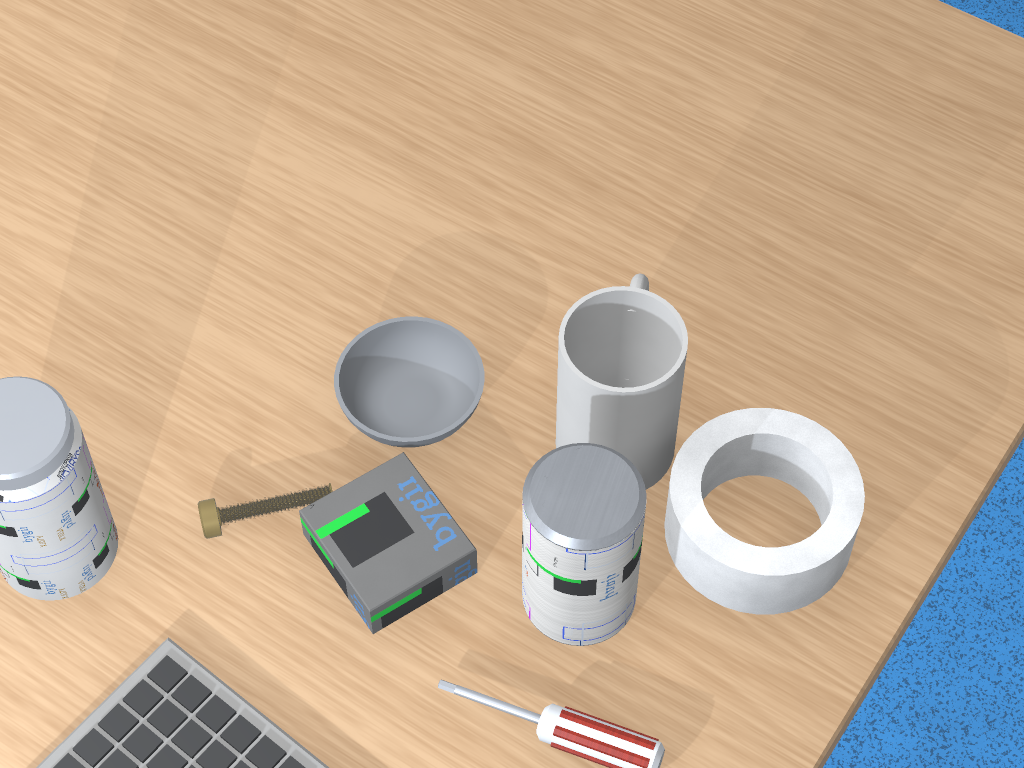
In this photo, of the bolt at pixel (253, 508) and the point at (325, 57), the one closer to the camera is the bolt at pixel (253, 508).
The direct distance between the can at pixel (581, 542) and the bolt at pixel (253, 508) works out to 23cm.
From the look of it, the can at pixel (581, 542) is 102cm from the camera.
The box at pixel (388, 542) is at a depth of 112cm.
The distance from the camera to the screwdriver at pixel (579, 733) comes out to 107cm.
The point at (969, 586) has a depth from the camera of 210cm.
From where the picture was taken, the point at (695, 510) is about 111cm away.
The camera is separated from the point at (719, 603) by 113cm.
